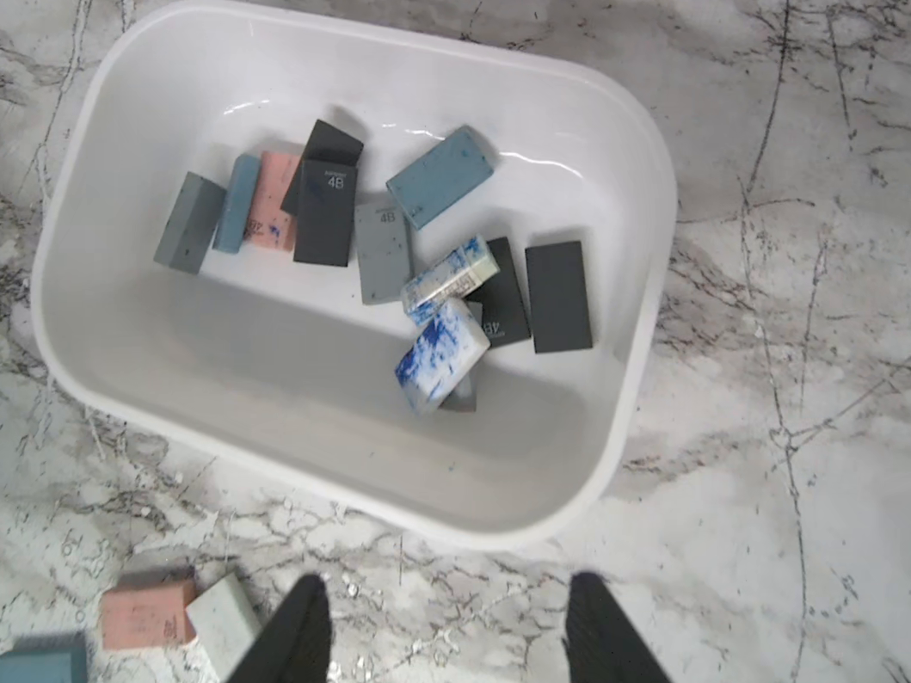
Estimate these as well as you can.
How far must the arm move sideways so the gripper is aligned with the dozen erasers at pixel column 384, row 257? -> The left-right offset of the dozen erasers at pixel column 384, row 257 with respect to the end effector is 33 millimetres left.
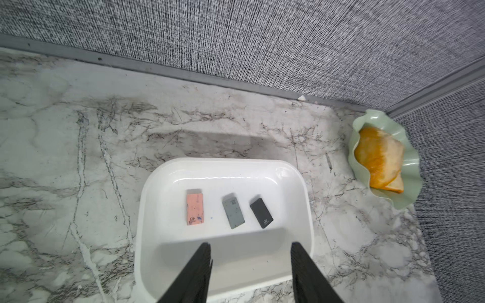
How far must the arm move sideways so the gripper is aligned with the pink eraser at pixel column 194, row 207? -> The left-right offset of the pink eraser at pixel column 194, row 207 with respect to the end effector is 82 millimetres left.
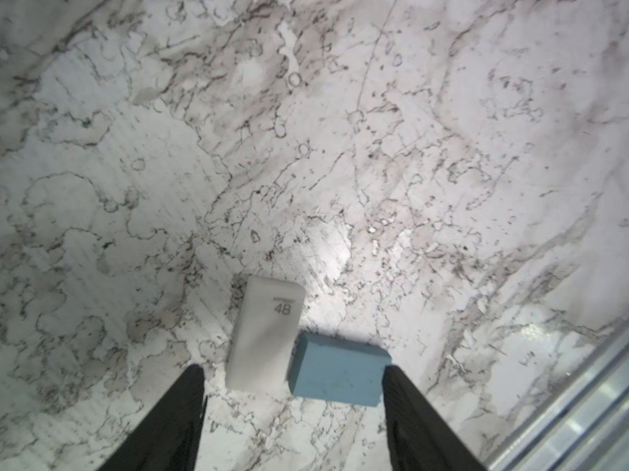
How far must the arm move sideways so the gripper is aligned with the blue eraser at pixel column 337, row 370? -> The left-right offset of the blue eraser at pixel column 337, row 370 with respect to the end effector is 22 millimetres right.
